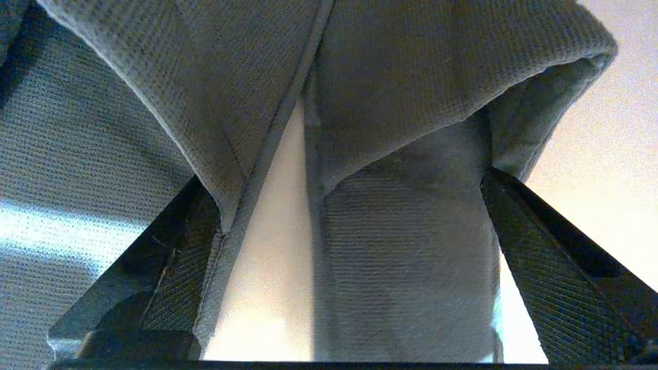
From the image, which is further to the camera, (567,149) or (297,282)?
(567,149)

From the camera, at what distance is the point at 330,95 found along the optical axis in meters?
0.125

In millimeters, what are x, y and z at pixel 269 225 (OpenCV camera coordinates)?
(-25, 18, 135)

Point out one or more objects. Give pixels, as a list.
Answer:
- slippers [390, 154]

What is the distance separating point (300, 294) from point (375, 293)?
31mm

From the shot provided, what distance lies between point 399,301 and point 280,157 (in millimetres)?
73

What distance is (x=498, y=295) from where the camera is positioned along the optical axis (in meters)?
0.140

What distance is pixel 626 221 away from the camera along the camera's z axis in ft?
0.566

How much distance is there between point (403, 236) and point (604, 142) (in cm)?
12.5

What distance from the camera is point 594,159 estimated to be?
0.168m

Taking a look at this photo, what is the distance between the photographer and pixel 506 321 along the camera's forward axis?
0.141 meters

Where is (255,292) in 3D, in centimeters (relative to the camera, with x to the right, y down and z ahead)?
(-3.0, 4.5, 13.4)

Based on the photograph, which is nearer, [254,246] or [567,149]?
[254,246]

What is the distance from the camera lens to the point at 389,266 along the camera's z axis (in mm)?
129

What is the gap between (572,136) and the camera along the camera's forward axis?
0.166 m

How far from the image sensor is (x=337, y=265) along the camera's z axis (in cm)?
12.8

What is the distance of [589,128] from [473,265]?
100mm
